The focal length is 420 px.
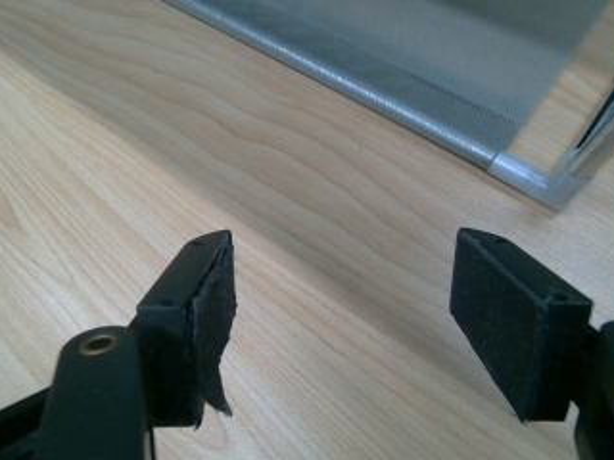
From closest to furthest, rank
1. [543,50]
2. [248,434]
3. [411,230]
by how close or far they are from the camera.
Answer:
[248,434], [411,230], [543,50]

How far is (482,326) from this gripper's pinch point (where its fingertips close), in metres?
0.04

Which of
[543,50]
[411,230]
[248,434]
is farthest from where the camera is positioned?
[543,50]

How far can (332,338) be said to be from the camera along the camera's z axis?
0.17m

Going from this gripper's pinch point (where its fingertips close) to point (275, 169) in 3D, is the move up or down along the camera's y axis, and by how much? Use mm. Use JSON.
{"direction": "up", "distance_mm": 36}

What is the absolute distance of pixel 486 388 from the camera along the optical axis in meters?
0.16

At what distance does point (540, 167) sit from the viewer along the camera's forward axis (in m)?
0.19

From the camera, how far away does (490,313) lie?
0.09 m

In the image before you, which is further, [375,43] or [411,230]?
[375,43]

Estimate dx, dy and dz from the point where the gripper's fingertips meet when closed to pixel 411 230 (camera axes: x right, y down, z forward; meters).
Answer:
(0.037, -0.006, 0.074)

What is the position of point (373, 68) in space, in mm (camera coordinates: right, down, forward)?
(35, -85, 217)

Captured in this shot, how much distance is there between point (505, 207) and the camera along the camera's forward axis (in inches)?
7.25

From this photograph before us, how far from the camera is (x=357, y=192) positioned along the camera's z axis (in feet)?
0.65

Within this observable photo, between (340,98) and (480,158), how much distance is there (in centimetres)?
7.7

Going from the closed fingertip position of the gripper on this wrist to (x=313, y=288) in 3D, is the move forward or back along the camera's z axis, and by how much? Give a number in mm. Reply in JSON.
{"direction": "forward", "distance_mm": 70}

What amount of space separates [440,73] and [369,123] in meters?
0.05

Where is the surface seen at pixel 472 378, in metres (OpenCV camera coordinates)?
(0.064, 0.058, 0.161)

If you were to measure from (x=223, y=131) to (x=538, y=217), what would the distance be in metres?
0.16

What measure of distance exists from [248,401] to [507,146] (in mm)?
160

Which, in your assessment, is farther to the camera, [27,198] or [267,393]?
[27,198]

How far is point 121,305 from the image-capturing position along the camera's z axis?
7.51 inches

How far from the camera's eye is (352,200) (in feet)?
0.64

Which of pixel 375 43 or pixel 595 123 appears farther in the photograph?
pixel 375 43

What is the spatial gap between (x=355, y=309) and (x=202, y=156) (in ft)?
0.36

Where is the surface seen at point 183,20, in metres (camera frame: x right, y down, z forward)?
(-0.076, -0.129, 0.255)

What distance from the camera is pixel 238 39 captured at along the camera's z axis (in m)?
0.24

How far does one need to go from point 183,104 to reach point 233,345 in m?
0.14
